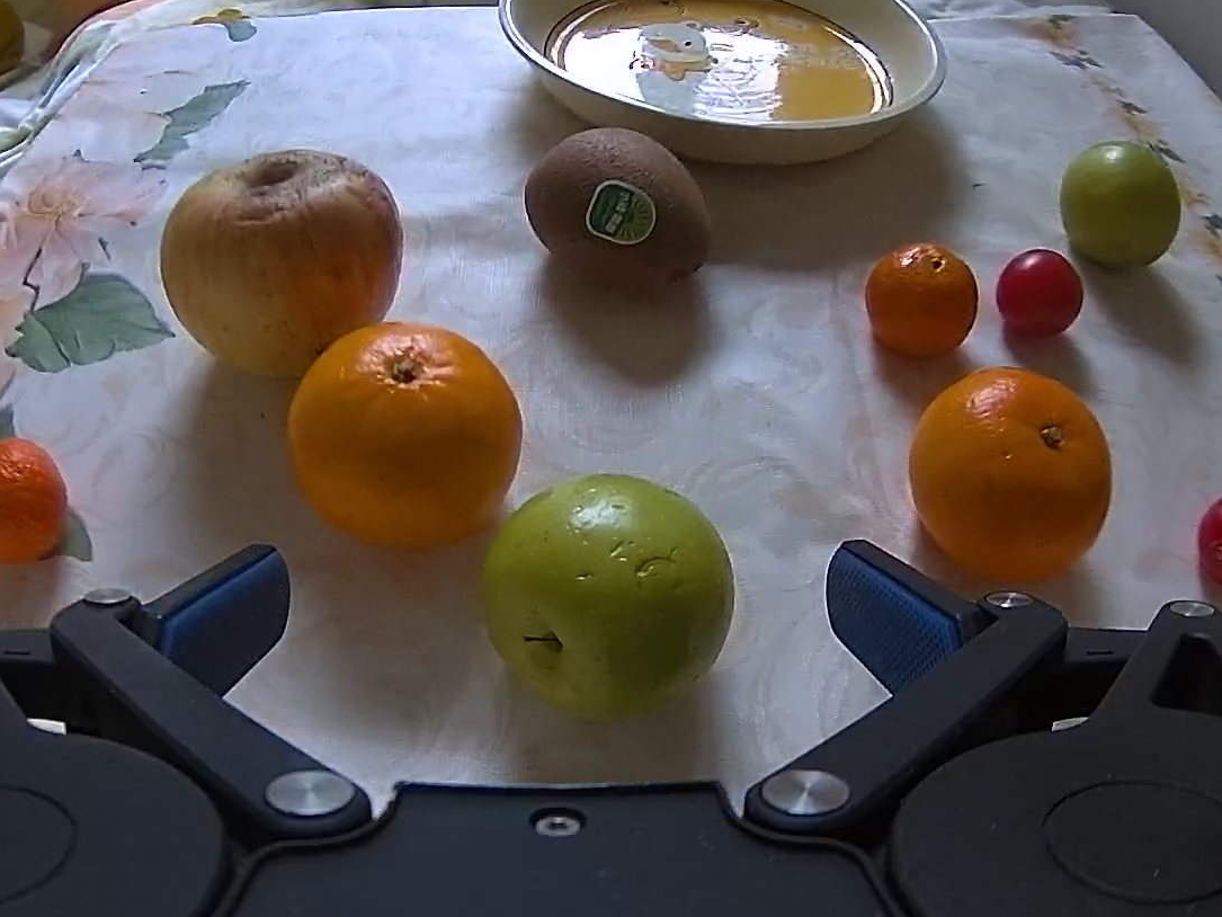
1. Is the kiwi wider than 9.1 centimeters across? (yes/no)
No.
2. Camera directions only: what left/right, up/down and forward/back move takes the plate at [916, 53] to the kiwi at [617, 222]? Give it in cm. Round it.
Left by 15 centimeters; down by 10 centimeters; back by 9 centimeters.
